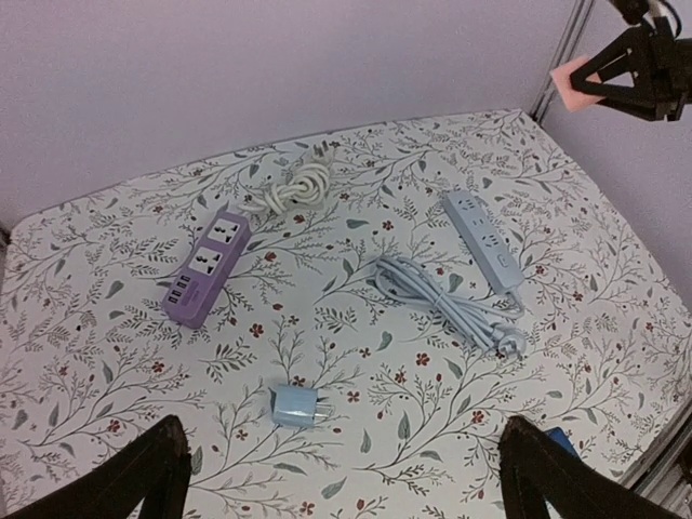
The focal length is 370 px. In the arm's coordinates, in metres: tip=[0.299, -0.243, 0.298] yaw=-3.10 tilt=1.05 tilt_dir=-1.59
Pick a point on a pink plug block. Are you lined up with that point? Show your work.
Pink plug block: pixel (575, 100)
Spot straight below the gripper: (315, 471)
Gap right in the picture ~ 0.207 m
Gap up in the picture ~ 0.252 m
Picture right, in the arm's axes = (cos(yaw), sin(yaw)) = (cos(-3.10), sin(-3.10)) = (-0.999, -0.042)
Picture up, in the arm's axes = (-sin(yaw), cos(yaw)) = (0.042, -0.999)
Move = gap right * picture right + gap up * picture up = 0.207 * (-0.999, -0.042) + 0.252 * (0.042, -0.999) = (-0.196, -0.260) m
Goal = tip + move = (0.299, -0.243) + (-0.196, -0.260) = (0.103, -0.503) m
Distance to move = sqrt((-0.196)**2 + (-0.260)**2) = 0.326 m
Lined up (within 0.02 m)? 0.326 >= 0.02, so no
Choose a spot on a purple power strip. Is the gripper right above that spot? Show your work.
Purple power strip: pixel (193, 292)
Spot straight below the gripper: (315, 471)
Gap right in the picture ~ -0.151 m
Gap up in the picture ~ 0.187 m
Picture right, in the arm's axes = (cos(yaw), sin(yaw)) = (cos(-3.10), sin(-3.10)) = (-0.999, -0.042)
Picture up, in the arm's axes = (-sin(yaw), cos(yaw)) = (0.042, -0.999)
Move = gap right * picture right + gap up * picture up = -0.151 * (-0.999, -0.042) + 0.187 * (0.042, -0.999) = (0.159, -0.180) m
Goal = tip + move = (0.299, -0.243) + (0.159, -0.180) = (0.458, -0.423) m
Distance to move = sqrt(0.159**2 + (-0.180)**2) = 0.240 m
Lined up (within 0.02 m)? 0.240 >= 0.02, so no
